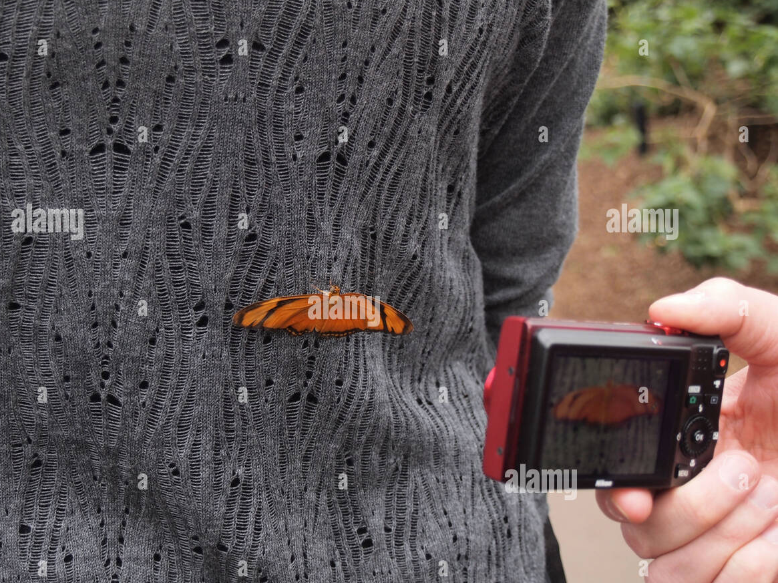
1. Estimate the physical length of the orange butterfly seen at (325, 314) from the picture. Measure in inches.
Estimated 3.0in.
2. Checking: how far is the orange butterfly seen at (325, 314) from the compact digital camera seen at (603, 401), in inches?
approx 4.9in
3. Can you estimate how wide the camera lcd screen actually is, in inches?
I'd put it at 2.5in.
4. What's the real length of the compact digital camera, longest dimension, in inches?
around 3.9in
